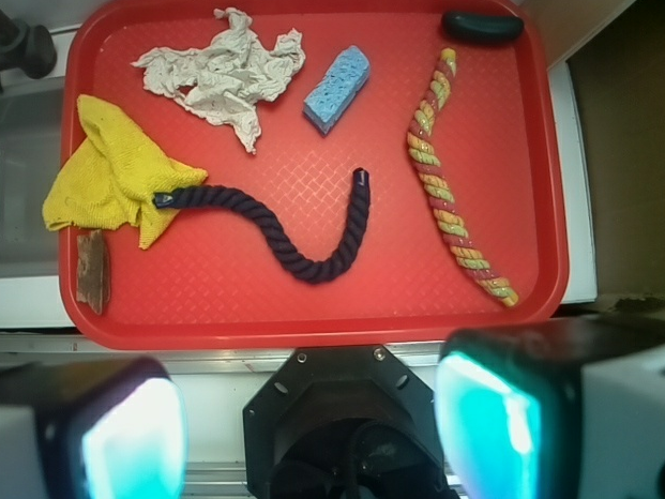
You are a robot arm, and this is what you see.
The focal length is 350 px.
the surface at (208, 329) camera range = 27.2 centimeters
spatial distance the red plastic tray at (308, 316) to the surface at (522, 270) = 17.9 centimeters
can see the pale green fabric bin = 0
